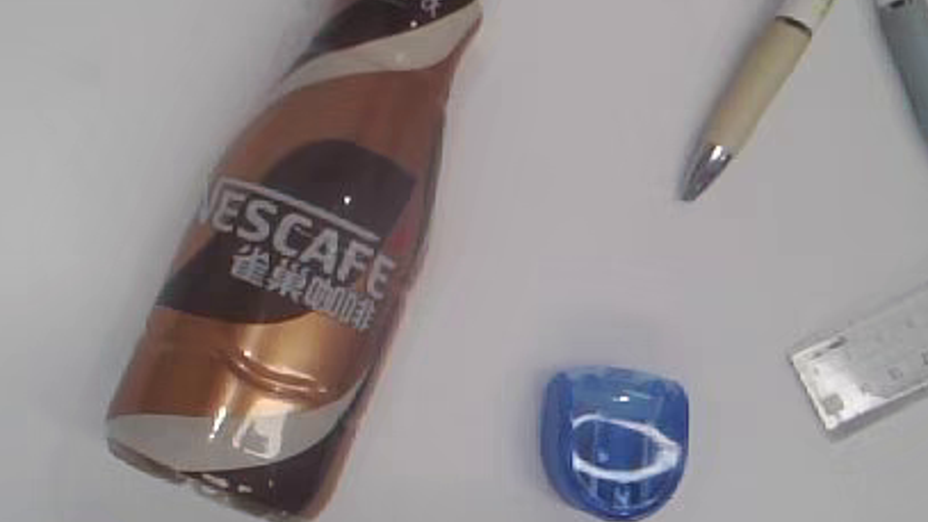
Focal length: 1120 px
true width of the blue pencil sharpener at (616, 422)	4 centimetres
Euclidean the grey pen at (908, 28)–the blue pencil sharpener at (616, 422)	14 centimetres
